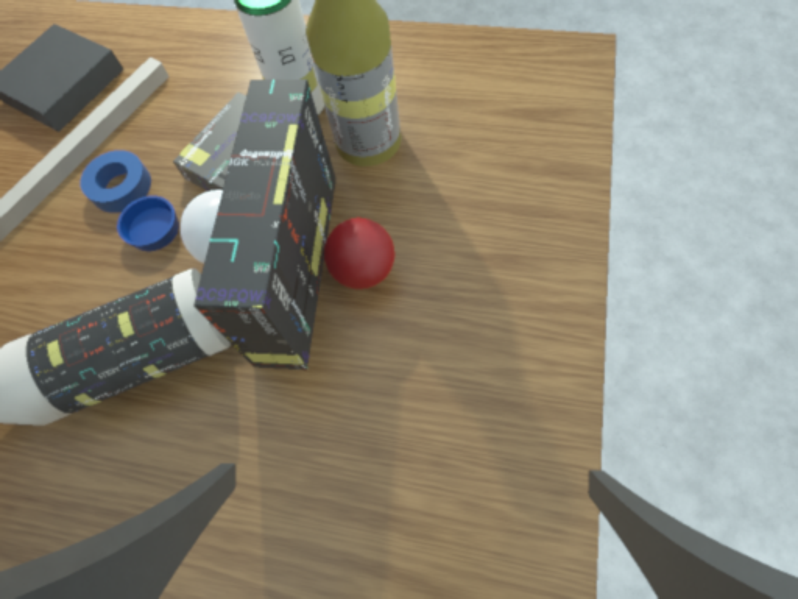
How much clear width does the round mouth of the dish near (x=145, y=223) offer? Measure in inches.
1.9
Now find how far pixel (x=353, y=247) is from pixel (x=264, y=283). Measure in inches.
4.1
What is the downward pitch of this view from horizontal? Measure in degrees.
65
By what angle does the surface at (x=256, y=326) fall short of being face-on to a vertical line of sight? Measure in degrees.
90
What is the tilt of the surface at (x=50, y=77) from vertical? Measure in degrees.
90
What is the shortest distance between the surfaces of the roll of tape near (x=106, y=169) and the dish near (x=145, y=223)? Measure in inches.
0.4
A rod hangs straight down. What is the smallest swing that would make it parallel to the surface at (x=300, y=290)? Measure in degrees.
0
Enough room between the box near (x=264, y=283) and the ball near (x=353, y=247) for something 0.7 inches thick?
no
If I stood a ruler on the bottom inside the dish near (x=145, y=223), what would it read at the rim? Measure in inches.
0.5
